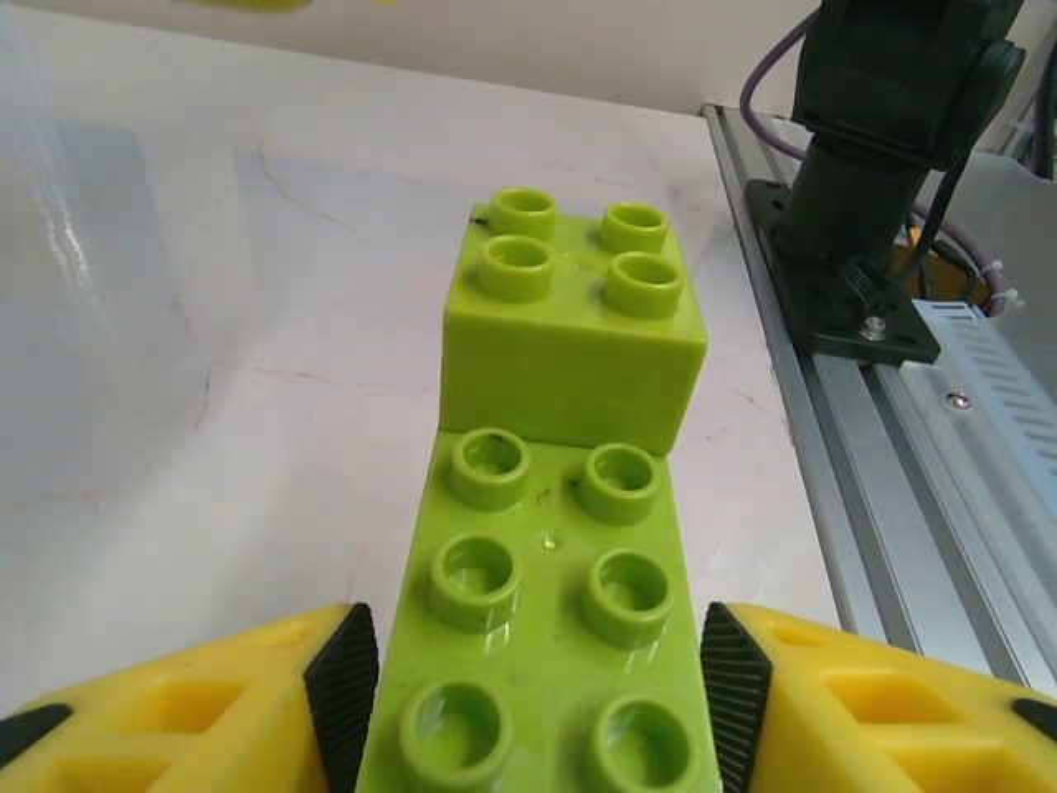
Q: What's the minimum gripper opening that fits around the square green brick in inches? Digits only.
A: 1.2
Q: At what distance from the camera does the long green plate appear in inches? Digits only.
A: 2.8
